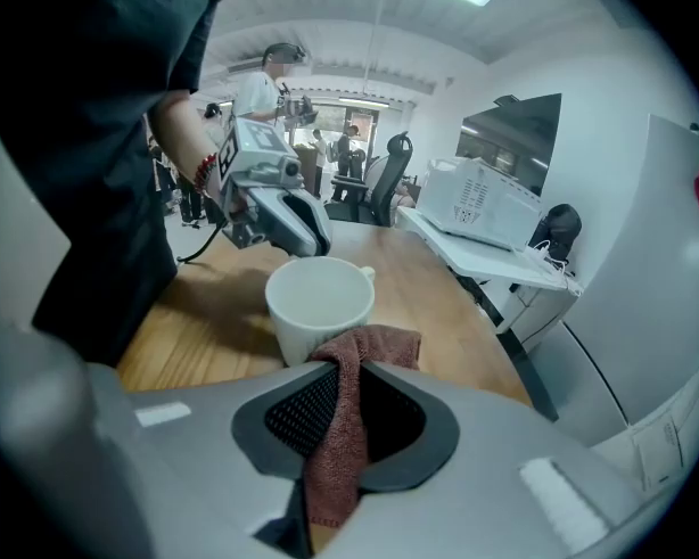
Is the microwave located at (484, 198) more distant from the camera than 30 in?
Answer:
nope
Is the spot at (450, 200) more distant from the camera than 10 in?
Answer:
yep
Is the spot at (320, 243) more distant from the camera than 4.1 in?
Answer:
yep
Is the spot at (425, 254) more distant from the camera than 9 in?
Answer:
yep
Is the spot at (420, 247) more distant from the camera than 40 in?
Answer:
nope
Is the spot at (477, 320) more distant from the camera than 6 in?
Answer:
yep
